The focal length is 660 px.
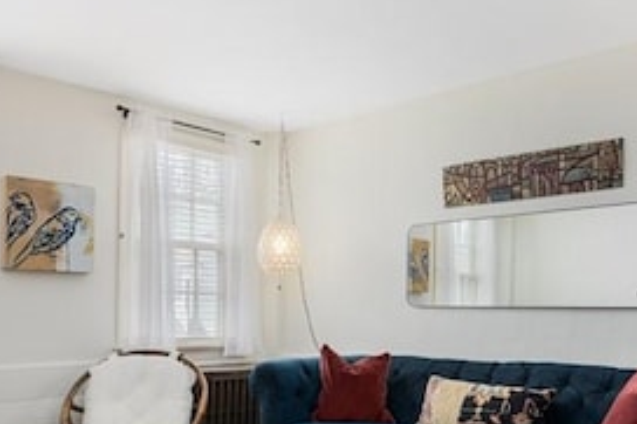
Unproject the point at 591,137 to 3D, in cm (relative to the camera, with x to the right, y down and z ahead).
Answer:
(145, -37, 359)

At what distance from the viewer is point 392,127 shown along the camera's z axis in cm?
460

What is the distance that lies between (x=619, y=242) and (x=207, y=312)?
9.12ft

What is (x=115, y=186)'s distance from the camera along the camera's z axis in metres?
4.37

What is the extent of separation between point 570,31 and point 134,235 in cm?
282

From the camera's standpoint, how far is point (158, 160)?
4.54 m

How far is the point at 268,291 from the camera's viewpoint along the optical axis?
519cm

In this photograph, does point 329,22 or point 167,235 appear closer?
point 329,22

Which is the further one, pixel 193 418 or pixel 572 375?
pixel 193 418

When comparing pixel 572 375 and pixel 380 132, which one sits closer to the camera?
pixel 572 375

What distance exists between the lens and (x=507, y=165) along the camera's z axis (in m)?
3.90

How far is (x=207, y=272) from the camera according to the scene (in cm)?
477

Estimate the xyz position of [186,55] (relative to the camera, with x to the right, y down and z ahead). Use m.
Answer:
(-0.72, -0.82, 3.77)

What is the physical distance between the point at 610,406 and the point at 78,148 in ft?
11.1

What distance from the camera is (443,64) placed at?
12.7 feet

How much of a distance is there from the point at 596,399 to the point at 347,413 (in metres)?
1.33

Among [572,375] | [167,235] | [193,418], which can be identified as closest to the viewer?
[572,375]

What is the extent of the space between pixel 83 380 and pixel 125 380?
244 mm

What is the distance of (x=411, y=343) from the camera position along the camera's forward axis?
4262 mm

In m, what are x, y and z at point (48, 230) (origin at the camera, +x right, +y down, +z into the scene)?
(-1.63, 0.14, 3.99)

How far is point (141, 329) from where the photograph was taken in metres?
4.26

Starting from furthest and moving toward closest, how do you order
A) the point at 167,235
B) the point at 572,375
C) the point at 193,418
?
the point at 167,235
the point at 193,418
the point at 572,375

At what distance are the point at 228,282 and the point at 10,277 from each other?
151 centimetres
